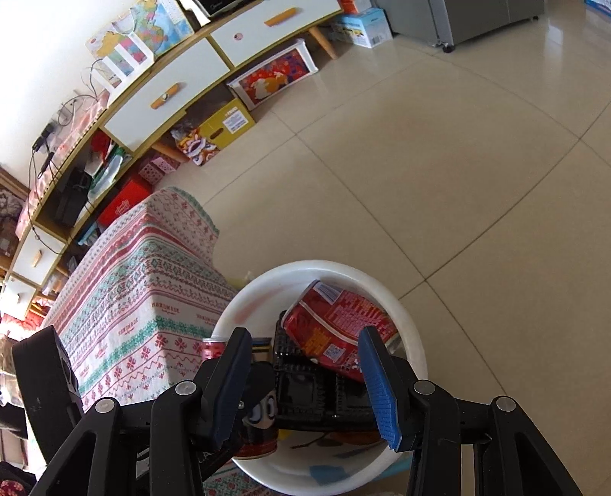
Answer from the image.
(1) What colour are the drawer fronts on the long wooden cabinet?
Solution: White
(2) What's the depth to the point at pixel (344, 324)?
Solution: 20.5 centimeters
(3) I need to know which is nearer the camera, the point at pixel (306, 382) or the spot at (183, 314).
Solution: The point at pixel (306, 382)
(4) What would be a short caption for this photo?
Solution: Gripper above a tub of packaged items
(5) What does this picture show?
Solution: A black gripper is held over a round white container of packaged items on a tiled floor, beside a patterned cloth and a long wooden cabinet with white drawers.
